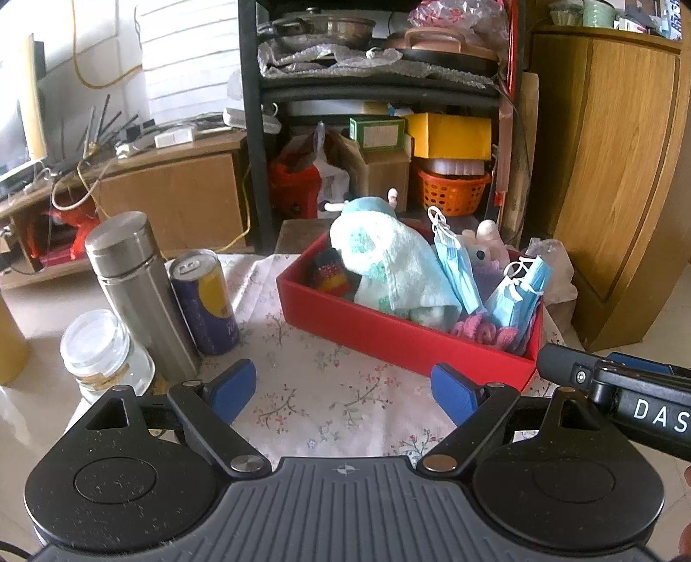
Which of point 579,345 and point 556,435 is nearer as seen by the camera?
point 556,435

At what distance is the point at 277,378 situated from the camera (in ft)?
1.072

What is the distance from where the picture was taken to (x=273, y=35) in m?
0.490

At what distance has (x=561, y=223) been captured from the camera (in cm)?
75.9

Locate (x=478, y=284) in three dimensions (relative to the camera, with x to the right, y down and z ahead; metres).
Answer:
(0.144, 0.003, 0.333)

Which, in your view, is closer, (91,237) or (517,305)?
(91,237)

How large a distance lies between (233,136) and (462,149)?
536 mm

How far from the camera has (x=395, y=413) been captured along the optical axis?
0.964 ft

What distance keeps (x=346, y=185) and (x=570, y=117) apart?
2.125ft

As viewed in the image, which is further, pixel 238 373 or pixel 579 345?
pixel 579 345

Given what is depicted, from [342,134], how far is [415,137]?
0.190m

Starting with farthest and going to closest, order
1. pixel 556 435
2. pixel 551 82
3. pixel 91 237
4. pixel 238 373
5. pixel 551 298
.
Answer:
1. pixel 551 82
2. pixel 551 298
3. pixel 91 237
4. pixel 238 373
5. pixel 556 435

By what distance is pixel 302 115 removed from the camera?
0.923 m

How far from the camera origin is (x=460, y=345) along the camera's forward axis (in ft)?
0.904

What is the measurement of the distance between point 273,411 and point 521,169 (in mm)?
721

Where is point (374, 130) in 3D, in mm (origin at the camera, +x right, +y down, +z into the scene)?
(72, -371, 743)

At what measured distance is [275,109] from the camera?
32.57 inches

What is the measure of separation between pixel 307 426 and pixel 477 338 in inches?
7.12

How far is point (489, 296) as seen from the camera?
32.2 centimetres

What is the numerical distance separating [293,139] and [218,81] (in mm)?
310

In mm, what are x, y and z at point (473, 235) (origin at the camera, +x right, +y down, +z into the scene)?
(158, -57, 381)

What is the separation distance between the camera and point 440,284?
1.059 ft

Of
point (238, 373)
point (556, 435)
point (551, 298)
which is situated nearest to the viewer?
point (556, 435)
